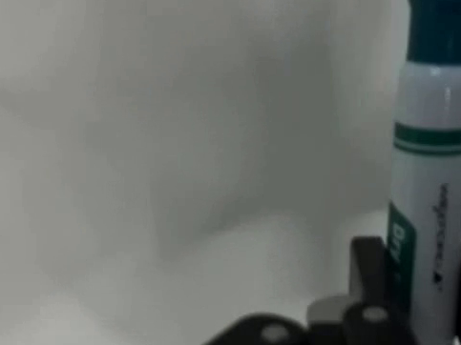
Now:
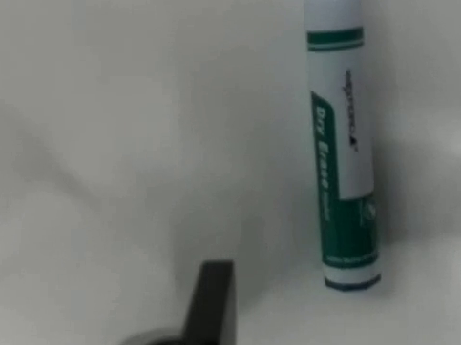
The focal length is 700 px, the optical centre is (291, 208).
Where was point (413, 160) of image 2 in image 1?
out of view
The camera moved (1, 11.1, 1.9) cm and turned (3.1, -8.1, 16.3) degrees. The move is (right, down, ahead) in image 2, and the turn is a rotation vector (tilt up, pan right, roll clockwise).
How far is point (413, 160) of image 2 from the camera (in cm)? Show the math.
Same point in image 1: out of view, so can't triangulate
Depth ≈ 23.5 cm
